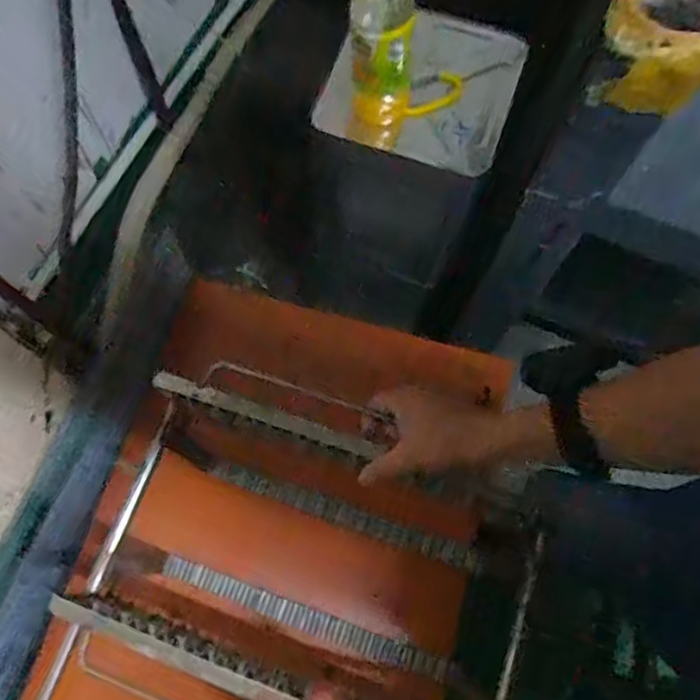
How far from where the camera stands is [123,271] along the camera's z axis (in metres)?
1.222

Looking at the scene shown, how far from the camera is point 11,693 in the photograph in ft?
2.514

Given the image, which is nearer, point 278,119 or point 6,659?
point 6,659

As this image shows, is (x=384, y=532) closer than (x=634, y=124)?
No

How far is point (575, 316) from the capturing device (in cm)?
85.5

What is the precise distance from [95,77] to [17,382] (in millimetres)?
743

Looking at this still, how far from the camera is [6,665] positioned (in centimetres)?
73.5

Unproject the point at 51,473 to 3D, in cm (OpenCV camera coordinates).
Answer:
(-34.8, 14.3, 68.9)

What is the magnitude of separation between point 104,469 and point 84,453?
0.158ft

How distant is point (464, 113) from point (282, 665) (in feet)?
2.368

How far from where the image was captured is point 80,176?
1.131m

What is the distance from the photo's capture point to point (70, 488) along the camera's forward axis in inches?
28.69

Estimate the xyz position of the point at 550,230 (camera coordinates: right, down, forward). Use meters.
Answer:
(0.239, -0.145, 0.756)

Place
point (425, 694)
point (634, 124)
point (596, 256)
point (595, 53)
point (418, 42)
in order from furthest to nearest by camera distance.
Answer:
point (418, 42) → point (596, 256) → point (425, 694) → point (634, 124) → point (595, 53)

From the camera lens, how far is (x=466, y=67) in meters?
0.915

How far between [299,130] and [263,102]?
0.076m

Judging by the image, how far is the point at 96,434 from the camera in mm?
761

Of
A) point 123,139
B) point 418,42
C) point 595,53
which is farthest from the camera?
point 123,139

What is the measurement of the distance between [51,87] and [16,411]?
63.2 cm

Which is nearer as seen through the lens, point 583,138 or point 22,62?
point 583,138

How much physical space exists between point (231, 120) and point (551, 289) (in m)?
0.633

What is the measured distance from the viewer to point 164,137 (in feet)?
4.248

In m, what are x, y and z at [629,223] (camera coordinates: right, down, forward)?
(0.308, -0.140, 0.702)
